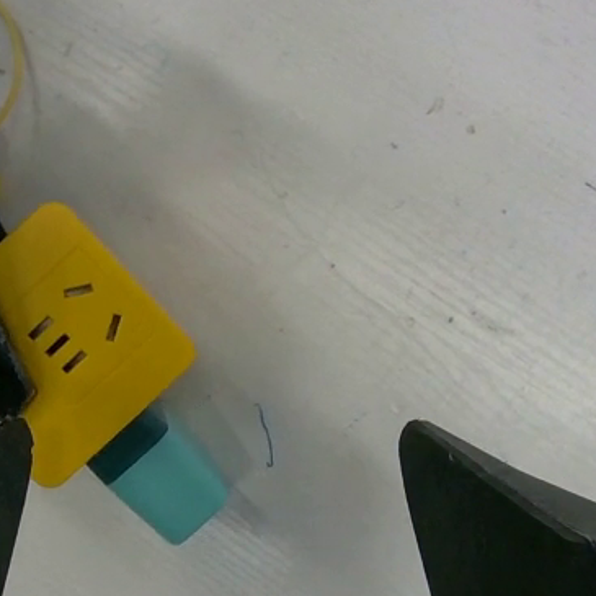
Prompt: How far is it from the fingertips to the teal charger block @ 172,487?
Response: around 5.4 cm

